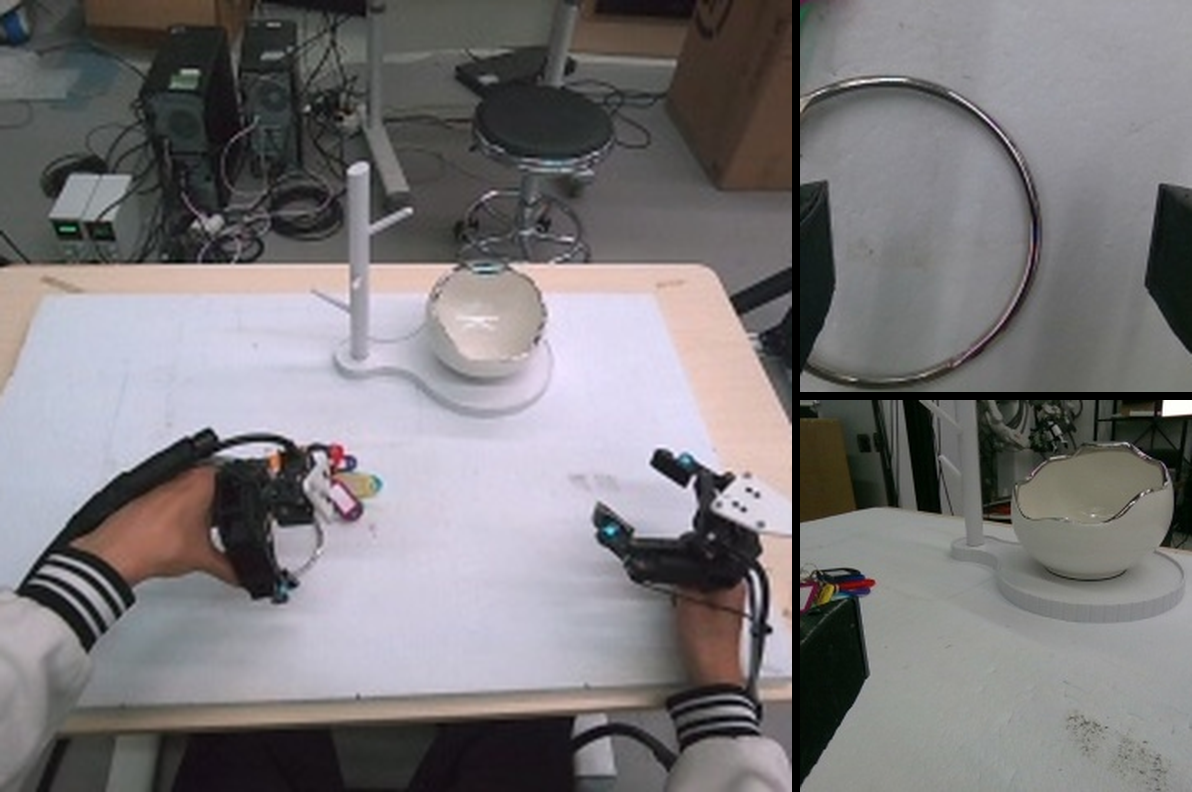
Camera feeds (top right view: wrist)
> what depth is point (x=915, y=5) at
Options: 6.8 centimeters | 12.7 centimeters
12.7 centimeters
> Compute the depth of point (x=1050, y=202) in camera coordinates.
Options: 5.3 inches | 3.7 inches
5.3 inches
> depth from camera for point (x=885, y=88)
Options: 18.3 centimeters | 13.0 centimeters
13.0 centimeters
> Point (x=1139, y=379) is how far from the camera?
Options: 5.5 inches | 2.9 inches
5.5 inches
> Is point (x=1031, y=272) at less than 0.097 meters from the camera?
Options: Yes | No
No
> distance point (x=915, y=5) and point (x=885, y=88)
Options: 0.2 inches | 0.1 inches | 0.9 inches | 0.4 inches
0.9 inches
